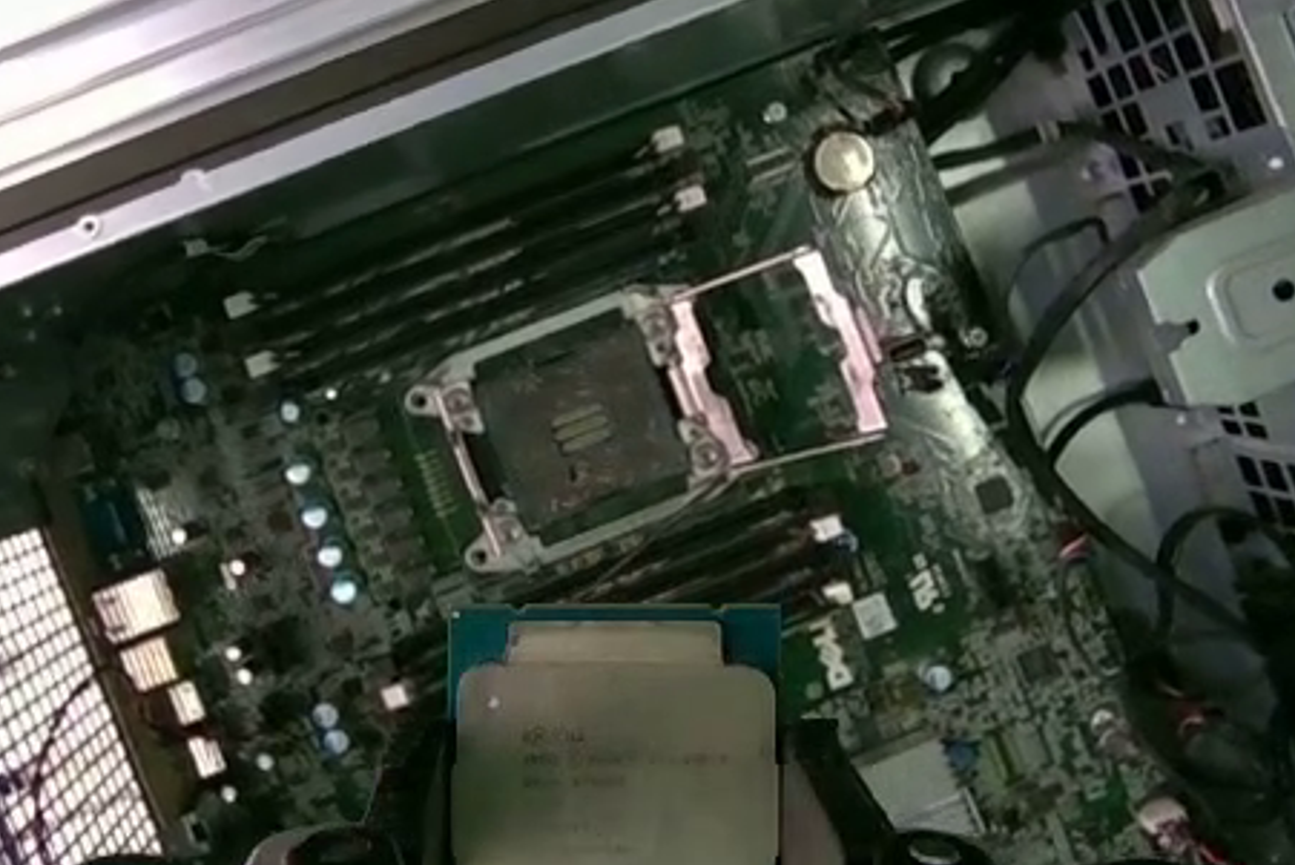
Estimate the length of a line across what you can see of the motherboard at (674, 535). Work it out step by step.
True size ≈ 29.2 cm
Endpoints: (125, 669), (1004, 455)
Apparent size = √((1004 - 125)² + (669 - 455)²) = 905 px
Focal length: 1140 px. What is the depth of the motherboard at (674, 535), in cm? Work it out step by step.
Depth = focal length × true size / apparent size = 1140 × 29.2 / 905 = 36.8 cm
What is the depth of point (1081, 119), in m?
0.403
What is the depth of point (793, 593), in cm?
37.2
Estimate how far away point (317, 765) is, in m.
0.377
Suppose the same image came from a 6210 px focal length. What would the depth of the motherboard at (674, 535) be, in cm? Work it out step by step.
Depth = focal length × true size / apparent size = 6210 × 29.2 / 905 = 200.4 cm
